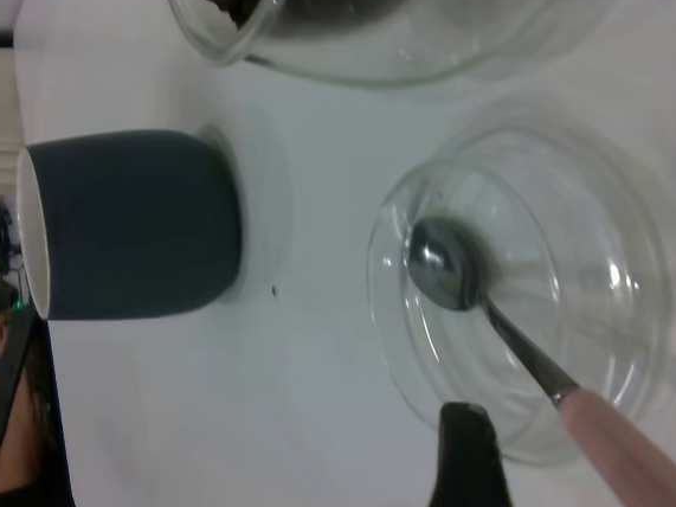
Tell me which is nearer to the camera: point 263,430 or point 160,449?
point 263,430

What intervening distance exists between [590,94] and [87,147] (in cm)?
23.7

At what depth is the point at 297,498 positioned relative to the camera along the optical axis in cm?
33.7

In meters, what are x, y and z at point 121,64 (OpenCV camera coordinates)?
(-0.149, -0.130, 0.502)

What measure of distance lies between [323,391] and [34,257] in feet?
0.547

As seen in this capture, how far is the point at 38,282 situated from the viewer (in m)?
0.359

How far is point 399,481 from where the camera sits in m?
0.260

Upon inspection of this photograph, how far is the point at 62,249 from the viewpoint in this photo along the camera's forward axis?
12.01 inches

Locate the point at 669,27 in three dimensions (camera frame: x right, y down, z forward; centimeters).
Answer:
(6.9, -4.7, 15.1)

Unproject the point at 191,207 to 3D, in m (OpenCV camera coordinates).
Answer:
(-0.069, -0.021, 0.337)

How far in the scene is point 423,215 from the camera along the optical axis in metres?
0.228

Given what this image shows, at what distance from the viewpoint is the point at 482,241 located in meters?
0.206

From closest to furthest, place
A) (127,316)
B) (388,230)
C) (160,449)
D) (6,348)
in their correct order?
1. (388,230)
2. (127,316)
3. (160,449)
4. (6,348)

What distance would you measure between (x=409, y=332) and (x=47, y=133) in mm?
641

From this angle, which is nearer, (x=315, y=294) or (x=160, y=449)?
(x=315, y=294)

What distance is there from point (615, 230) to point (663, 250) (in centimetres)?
1.3

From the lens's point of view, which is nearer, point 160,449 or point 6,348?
point 160,449

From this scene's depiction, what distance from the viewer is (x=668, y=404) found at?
0.531ft

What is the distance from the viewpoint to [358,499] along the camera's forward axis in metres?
0.288

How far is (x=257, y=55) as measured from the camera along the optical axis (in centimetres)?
31.9

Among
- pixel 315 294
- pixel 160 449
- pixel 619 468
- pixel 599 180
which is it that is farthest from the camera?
pixel 160 449

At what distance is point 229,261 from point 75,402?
0.562 metres

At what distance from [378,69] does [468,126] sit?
4.9 centimetres
